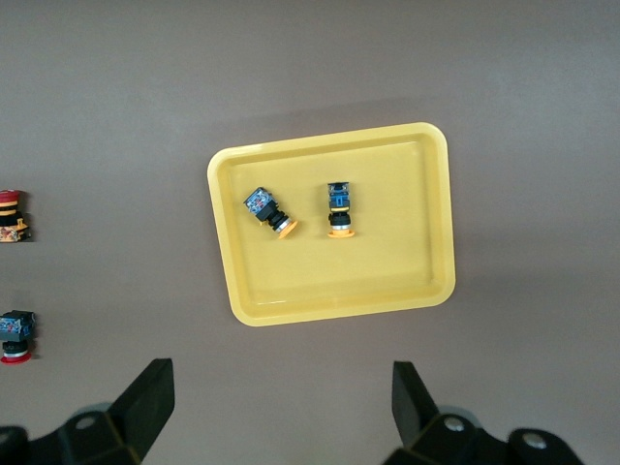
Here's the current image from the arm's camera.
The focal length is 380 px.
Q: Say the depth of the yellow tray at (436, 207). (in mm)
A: 533 millimeters.
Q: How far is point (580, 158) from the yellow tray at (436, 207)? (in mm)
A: 220 millimeters.
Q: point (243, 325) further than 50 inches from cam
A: No.
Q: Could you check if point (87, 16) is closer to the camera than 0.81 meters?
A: Yes.
